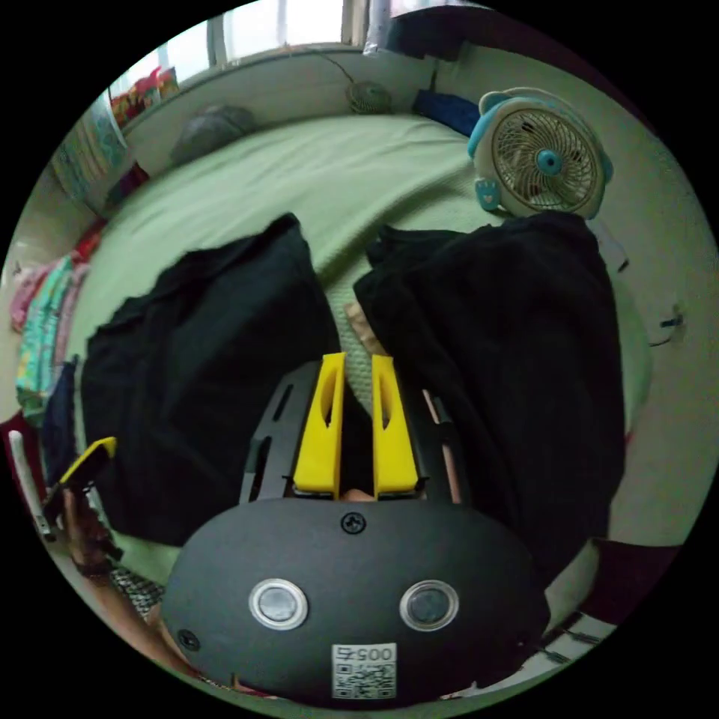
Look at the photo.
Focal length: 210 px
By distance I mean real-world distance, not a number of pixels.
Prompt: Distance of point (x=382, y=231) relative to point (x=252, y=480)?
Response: 25.0 cm.

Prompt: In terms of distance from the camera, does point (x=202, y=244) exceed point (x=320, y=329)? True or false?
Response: True.

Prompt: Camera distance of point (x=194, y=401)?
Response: 17.4 cm.

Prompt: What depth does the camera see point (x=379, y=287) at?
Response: 12.5 cm.

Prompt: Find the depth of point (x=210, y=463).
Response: 16.1 cm.

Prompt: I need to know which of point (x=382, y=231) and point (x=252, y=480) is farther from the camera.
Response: Point (x=382, y=231).

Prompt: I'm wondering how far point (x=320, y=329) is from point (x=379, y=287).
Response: 8.2 cm.

